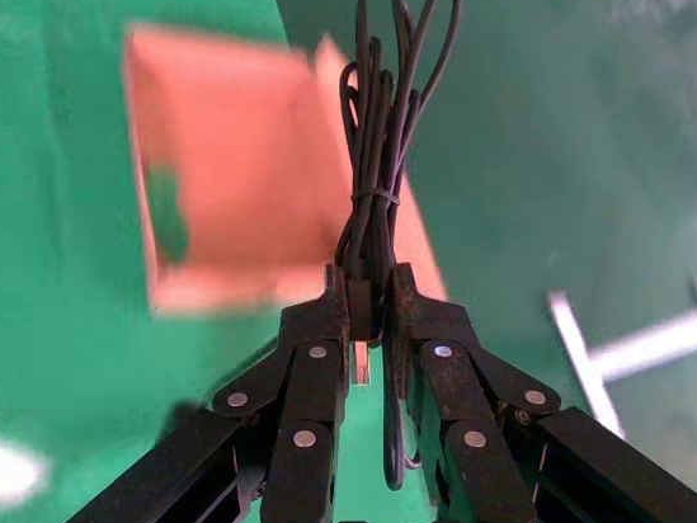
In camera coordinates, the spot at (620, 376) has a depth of 23.7 in.
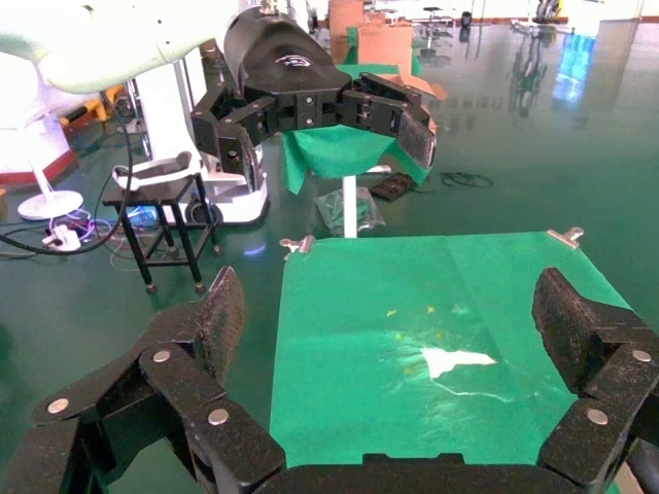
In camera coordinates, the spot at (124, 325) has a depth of 56.6 in.
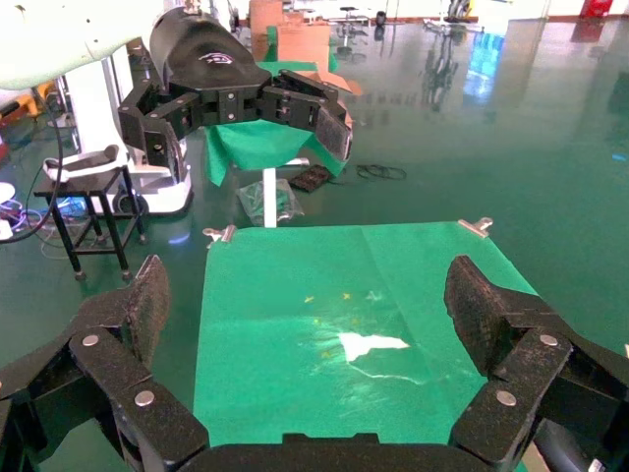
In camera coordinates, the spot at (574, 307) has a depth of 62.3 in.
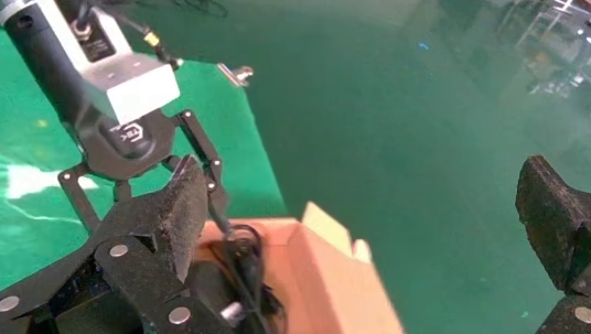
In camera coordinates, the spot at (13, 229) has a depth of 22.1 in.
